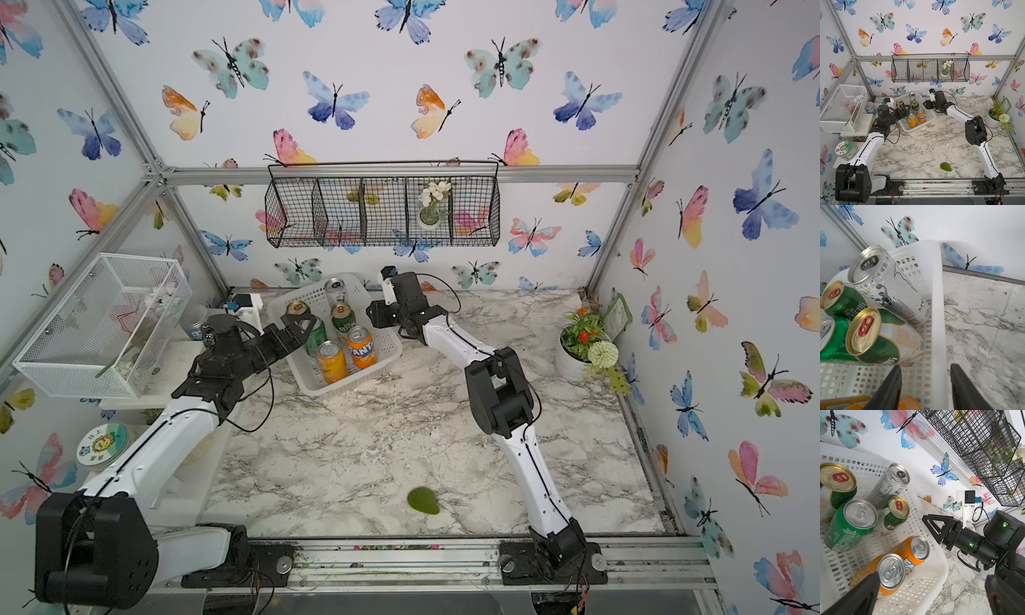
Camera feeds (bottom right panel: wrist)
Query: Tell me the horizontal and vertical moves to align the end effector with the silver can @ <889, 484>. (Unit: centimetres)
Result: 9.6 cm to the left, 2.8 cm up
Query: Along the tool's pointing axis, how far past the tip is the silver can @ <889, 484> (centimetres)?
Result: 19.6 cm
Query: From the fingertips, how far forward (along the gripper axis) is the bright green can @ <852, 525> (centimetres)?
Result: 9.3 cm
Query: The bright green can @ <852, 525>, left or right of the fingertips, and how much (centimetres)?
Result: 12.7 cm to the left
